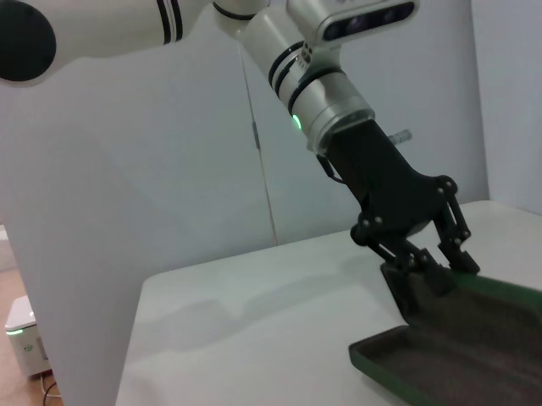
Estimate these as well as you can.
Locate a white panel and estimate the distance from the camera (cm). (77, 255), 77.4 centimeters
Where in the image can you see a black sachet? Can't see any black sachet
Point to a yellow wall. Not visible
